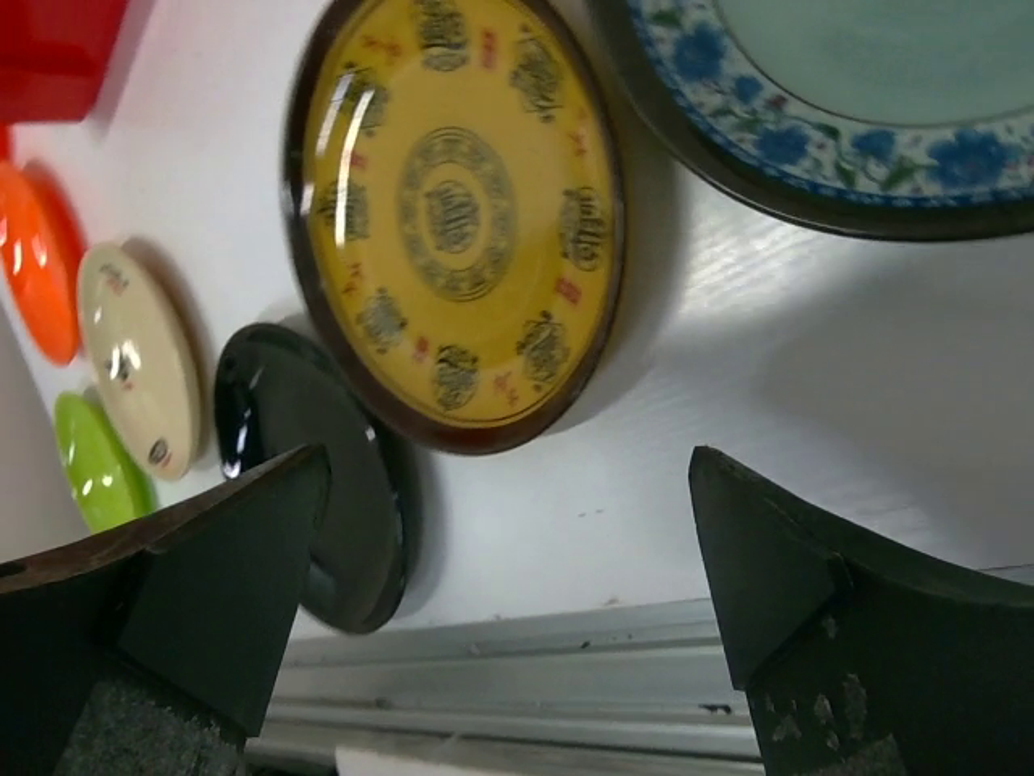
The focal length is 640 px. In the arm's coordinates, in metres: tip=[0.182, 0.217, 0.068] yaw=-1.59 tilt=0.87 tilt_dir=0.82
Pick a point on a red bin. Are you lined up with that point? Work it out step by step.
Red bin: pixel (55, 41)
Going straight down, the gripper lands at: (628, 405)
Error right in the picture ~ -0.310 m
Error up in the picture ~ 0.124 m
Picture right, in the arm's axes = (cos(yaw), sin(yaw)) = (cos(-1.59), sin(-1.59)) = (-0.019, -1.000)
Picture up, in the arm's axes = (-sin(yaw), cos(yaw)) = (1.000, -0.019)
Move = error right * picture right + error up * picture up = -0.310 * (-0.019, -1.000) + 0.124 * (1.000, -0.019) = (0.130, 0.308) m
Goal = tip + move = (0.182, 0.217) + (0.130, 0.308) = (0.312, 0.525) m
Length of the move = sqrt(0.130**2 + 0.308**2) = 0.334 m
Lined up (within 0.02 m)? 0.334 >= 0.02, so no
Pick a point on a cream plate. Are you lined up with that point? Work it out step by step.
Cream plate: pixel (134, 338)
Going straight down, the gripper lands at: (628, 405)
Error right in the picture ~ -0.366 m
Error up in the picture ~ -0.040 m, ignoring height (the point only appears above the landing spot because of the viewpoint)
Picture right, in the arm's axes = (cos(yaw), sin(yaw)) = (cos(-1.59), sin(-1.59)) = (-0.019, -1.000)
Picture up, in the arm's axes = (-sin(yaw), cos(yaw)) = (1.000, -0.019)
Move = error right * picture right + error up * picture up = -0.366 * (-0.019, -1.000) + (-0.040) * (1.000, -0.019) = (-0.033, 0.367) m
Goal = tip + move = (0.182, 0.217) + (-0.033, 0.367) = (0.149, 0.584) m
Length of the move = sqrt((-0.033)**2 + 0.367**2) = 0.368 m
Lined up (within 0.02 m)? 0.368 >= 0.02, so no
